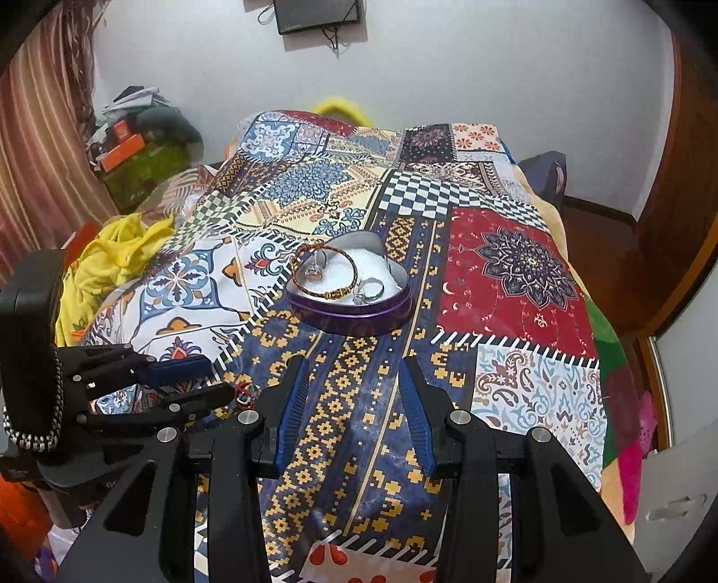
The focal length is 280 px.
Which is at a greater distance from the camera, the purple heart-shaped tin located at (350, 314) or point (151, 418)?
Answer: purple heart-shaped tin located at (350, 314)
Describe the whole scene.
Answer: A small purple tin with a white lining holds a few pieces of jewelry, and it sits on a surface covered by a colorful patchwork-patterned cloth. Black gripper jaws with blue pads reach in from the bottom, and another black device with a beaded band around it is at the left. Behind are a pale wall, a striped curtain, a pile of belongings and a brown doorway.
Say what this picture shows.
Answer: A black gripper is in front of an open purple tin of jewelry on a colorful patchwork-patterned cloth in a room.
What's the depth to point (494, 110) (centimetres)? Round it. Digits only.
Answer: 101
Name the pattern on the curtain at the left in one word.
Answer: Striped
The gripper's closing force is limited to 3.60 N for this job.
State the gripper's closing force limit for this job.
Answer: The closing force limit is 3.60 N.
